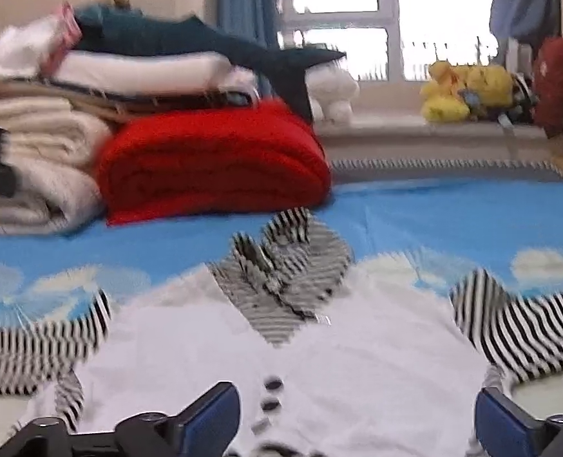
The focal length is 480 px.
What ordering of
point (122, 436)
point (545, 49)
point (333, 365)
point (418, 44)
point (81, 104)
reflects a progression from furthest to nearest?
point (418, 44) → point (545, 49) → point (81, 104) → point (333, 365) → point (122, 436)

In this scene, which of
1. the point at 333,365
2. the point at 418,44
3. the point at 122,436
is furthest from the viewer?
the point at 418,44

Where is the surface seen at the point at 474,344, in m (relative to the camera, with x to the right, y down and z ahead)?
(0.239, 0.144, 0.557)

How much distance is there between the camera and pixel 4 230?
1.219 metres

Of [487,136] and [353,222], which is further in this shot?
[487,136]

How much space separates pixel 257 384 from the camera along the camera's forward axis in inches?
20.91

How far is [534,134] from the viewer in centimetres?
153.9

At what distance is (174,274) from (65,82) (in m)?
0.738

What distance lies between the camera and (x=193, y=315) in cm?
69.4

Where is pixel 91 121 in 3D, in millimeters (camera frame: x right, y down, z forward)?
(-517, -293, 1218)

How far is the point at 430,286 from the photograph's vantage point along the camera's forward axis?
752 millimetres

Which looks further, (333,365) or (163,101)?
(163,101)

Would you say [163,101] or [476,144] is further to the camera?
[476,144]

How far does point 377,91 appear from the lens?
2.107 meters

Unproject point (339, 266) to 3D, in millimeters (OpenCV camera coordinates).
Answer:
(93, 61, 770)

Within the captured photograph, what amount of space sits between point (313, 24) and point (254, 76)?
3.996 feet

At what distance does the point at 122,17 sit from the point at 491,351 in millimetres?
1338

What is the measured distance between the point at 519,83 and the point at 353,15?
1.032m

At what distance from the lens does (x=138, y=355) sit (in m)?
0.614

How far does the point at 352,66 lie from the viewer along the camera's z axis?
95.52 inches

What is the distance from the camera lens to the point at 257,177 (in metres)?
1.160

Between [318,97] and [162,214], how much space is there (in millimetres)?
767

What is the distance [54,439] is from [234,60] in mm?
1329
